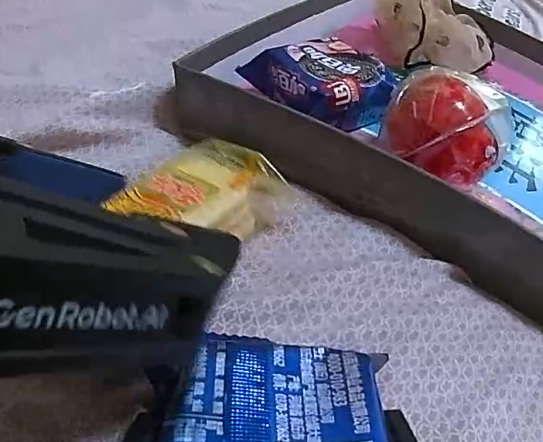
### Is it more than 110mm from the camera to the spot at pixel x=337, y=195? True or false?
true

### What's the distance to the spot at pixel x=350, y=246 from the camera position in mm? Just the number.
176

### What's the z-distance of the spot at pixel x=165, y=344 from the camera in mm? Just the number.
83

